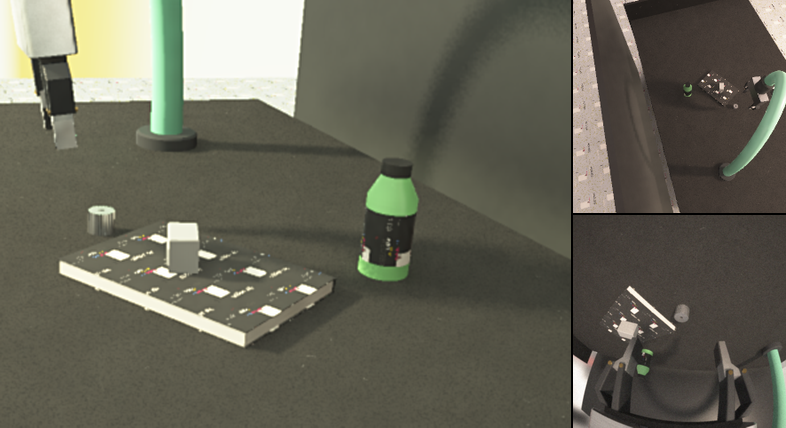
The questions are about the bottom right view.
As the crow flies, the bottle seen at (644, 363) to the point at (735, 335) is 0.331 m.
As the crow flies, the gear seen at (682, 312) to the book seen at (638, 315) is 0.101 m.
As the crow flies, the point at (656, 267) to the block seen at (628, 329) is 0.160 m.
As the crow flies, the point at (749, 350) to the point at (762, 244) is 0.354 m.
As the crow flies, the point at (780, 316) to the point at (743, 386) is 0.232 m.
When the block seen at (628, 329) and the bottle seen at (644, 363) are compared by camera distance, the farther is the bottle.
